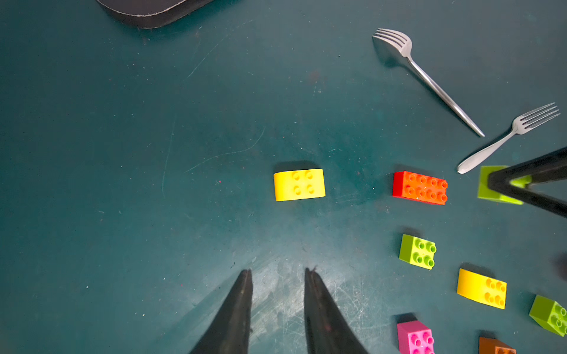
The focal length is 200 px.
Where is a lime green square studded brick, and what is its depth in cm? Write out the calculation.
Location: (418, 250)
Endpoints: (414, 264), (421, 239)
Apparent span = √((421 - 414)² + (264 - 239)²) = 26 px
Real span ≈ 3.1 cm
Depth = focal length × real span / apparent span = 200 × 3.1 / 26 = 23.8 cm
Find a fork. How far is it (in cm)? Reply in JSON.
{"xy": [392, 37], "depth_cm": 28.7}
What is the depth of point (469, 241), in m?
0.284
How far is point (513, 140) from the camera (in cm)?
31.7
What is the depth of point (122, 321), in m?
0.205
